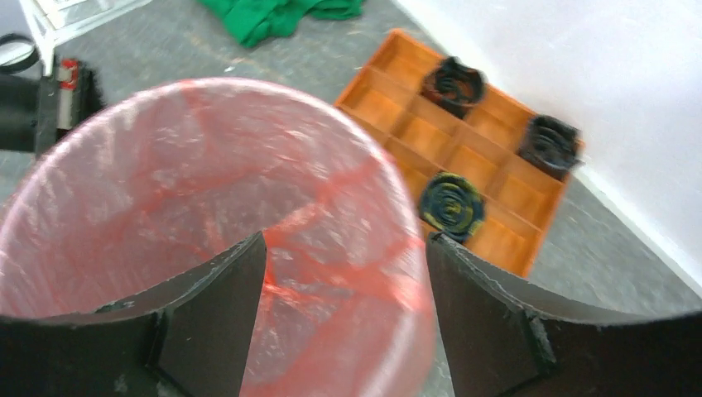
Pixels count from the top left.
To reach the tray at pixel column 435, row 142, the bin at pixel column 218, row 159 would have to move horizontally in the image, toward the right.
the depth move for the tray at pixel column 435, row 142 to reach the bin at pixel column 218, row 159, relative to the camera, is closer
